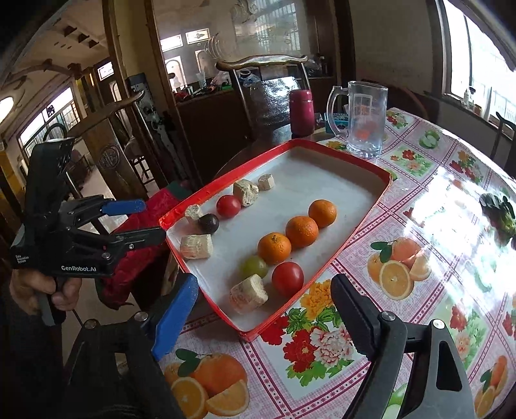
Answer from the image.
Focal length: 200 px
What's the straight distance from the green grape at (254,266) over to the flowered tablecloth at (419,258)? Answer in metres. Approximately 0.199 metres
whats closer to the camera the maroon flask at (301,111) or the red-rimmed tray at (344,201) The red-rimmed tray
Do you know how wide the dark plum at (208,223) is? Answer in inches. Approximately 1.1 inches
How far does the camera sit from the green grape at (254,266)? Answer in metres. Approximately 0.191 metres
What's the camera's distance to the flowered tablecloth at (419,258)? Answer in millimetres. Approximately 185 millimetres
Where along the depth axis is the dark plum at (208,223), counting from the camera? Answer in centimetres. Approximately 24.5 centimetres
